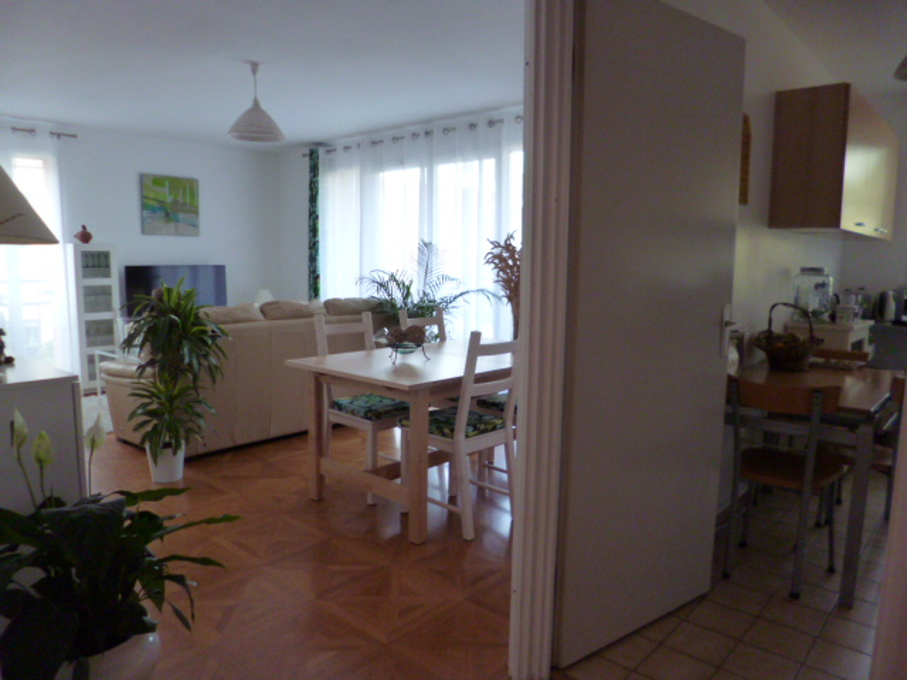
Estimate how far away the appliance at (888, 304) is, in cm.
418.5
